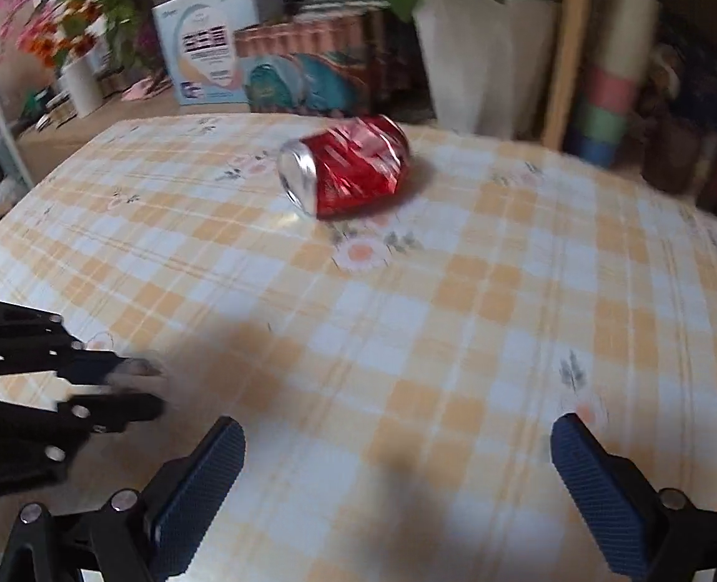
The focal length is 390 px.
Prompt: Tell me how far into the scene the spot at (501, 467) sits, measured from the camera. [millimeters] Just the number.
Response: 162

Prompt: Of the spot at (518, 32) and the spot at (629, 293), which is a longer way from the camera?
Response: spot at (518, 32)

Prompt: In this picture, how far from the camera is the spot at (360, 193), in millimeters? Just the number.
Response: 280

Prompt: ok so the spot at (311, 320) and the spot at (660, 496), which one is further away from the camera in this shot
Response: spot at (311, 320)

